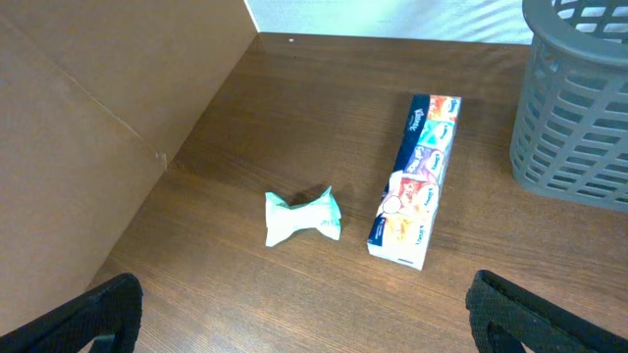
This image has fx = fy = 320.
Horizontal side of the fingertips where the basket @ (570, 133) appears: right
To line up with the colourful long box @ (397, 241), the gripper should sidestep right.
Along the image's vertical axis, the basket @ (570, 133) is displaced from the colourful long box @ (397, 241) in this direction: up.
